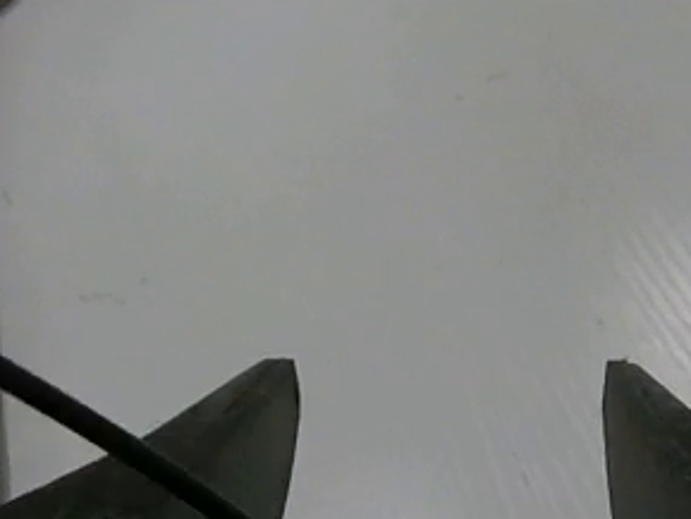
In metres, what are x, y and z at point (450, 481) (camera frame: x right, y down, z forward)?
(0.035, 0.074, 0.310)

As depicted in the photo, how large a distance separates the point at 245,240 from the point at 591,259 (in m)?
0.162

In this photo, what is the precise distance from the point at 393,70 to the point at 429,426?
0.163 metres

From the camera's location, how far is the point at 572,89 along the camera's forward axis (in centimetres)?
34.9

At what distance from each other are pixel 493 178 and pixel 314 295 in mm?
85

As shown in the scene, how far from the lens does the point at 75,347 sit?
0.448 m

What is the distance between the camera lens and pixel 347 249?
0.379 m

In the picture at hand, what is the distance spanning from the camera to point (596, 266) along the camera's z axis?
1.023ft

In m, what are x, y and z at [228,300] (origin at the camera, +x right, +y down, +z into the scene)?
(-0.048, 0.017, 0.405)

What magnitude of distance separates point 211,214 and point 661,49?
209 mm

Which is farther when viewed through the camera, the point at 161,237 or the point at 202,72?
the point at 202,72

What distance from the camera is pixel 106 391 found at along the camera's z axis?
0.422 metres

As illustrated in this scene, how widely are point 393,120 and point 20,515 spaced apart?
0.320 meters

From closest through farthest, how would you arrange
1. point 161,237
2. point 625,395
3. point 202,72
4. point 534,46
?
1. point 625,395
2. point 534,46
3. point 161,237
4. point 202,72

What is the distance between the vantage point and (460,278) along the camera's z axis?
1.120ft

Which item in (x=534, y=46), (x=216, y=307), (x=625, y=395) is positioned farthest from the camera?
(x=216, y=307)

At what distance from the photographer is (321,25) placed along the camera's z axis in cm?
44.8

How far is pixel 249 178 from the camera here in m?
0.429

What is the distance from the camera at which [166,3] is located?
0.529 metres

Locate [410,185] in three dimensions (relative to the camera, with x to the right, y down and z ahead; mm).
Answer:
(26, -29, 375)

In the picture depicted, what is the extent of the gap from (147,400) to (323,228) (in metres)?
0.104

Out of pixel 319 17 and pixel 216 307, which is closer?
pixel 216 307

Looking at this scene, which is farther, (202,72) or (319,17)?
(202,72)
